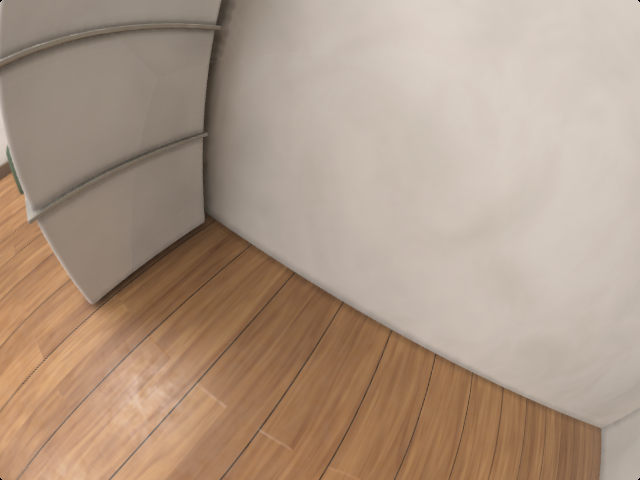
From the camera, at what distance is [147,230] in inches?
29.53

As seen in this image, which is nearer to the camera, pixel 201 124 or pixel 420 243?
pixel 420 243

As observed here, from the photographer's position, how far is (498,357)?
2.375ft

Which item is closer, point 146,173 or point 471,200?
point 471,200

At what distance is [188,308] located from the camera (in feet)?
2.487

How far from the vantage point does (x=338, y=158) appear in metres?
0.656

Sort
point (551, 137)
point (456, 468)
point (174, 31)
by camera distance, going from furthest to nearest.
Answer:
point (456, 468)
point (174, 31)
point (551, 137)

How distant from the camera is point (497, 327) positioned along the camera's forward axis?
66.6cm

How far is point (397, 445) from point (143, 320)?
98.4 cm

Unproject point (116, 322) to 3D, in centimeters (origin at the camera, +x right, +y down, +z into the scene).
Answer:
(-73.1, 29.7, 60.8)

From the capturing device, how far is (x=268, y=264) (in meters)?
1.010

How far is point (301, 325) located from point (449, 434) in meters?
0.749

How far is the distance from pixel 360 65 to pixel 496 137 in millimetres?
373

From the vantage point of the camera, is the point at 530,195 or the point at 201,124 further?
the point at 201,124

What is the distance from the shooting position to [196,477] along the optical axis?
36.8 centimetres

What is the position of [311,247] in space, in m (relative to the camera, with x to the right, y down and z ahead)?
(-0.032, 0.028, 0.894)

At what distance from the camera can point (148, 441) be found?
0.391 m

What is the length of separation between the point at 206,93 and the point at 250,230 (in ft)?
2.004

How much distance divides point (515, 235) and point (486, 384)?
791mm

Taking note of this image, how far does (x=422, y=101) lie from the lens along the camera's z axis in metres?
0.467

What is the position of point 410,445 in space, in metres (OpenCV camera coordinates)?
(0.314, 0.713, 0.575)

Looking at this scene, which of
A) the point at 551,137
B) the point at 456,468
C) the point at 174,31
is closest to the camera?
the point at 551,137

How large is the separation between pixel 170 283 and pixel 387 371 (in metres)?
0.896
